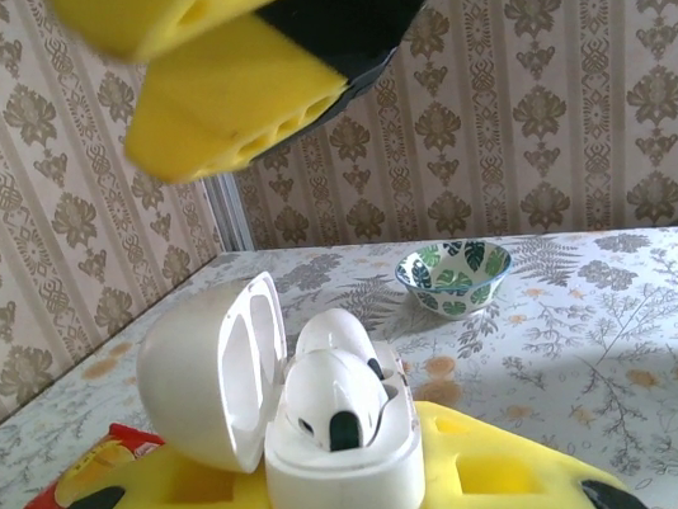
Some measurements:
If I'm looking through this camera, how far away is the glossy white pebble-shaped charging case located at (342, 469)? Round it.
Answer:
5cm
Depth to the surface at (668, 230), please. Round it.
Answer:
61cm
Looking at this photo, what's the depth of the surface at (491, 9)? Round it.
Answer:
64cm
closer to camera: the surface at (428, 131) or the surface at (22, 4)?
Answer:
the surface at (22, 4)
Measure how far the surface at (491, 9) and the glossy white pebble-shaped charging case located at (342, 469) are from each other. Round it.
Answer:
71cm
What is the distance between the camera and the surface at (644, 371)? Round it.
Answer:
40cm
